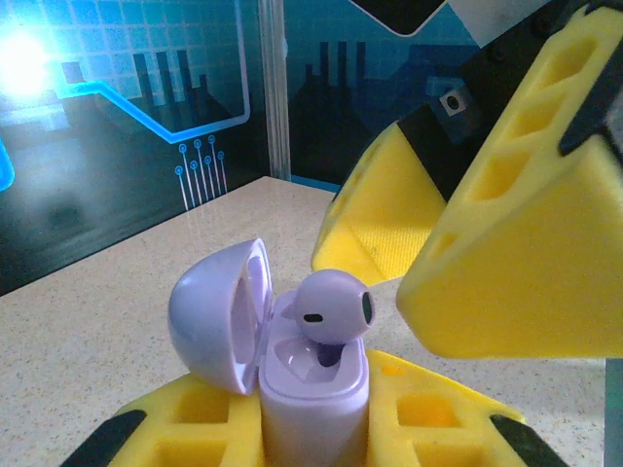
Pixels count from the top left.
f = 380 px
the depth at the pale lavender charging case at (313,384)? Reply in plain English.
=> Looking through the camera, the pale lavender charging case at (313,384) is about 2.7 inches away.
Relative to the camera, is the surface at (500,17) nearer than the surface at (183,319)?
=> No.
How much is the distance from the pale lavender charging case at (313,384) to the surface at (152,310)? Reply in plain English.
=> The vector from the pale lavender charging case at (313,384) to the surface at (152,310) has a length of 19.2 inches.
Kindly provide the distance between the surface at (399,299) and the surface at (183,319). Reply in plain English.
=> In the real scene, the surface at (399,299) and the surface at (183,319) are separated by 1.5 inches, point to point.
Which one's nearer, the surface at (399,299) or the surface at (49,169)? Reply in plain English.
=> The surface at (399,299) and the surface at (49,169) differ in depth, and the closer of them is the surface at (399,299).
Which of the two, the surface at (337,274) or the surface at (152,310), is further from the camera? Reply in plain English.
=> Comparing the surface at (152,310) and the surface at (337,274), the more distant object is the surface at (152,310).
the depth at the surface at (422,222)? Reply in plain English.
=> The camera sees the surface at (422,222) at a depth of 5.4 inches.
